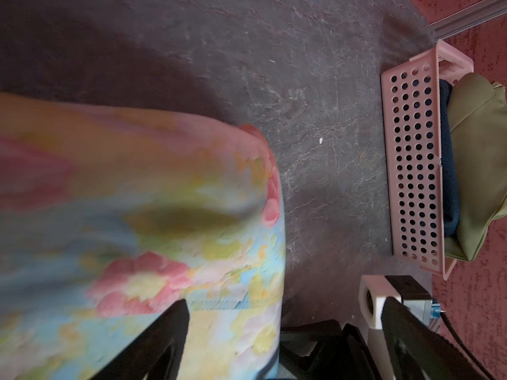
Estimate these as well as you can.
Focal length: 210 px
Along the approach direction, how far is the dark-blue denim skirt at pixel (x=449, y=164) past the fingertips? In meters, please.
0.227m
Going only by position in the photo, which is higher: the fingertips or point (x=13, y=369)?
The fingertips
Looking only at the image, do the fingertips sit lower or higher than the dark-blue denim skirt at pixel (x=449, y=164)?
Lower
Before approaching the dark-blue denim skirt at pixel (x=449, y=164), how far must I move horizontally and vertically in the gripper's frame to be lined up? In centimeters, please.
Right: 23.7cm, down: 2.3cm
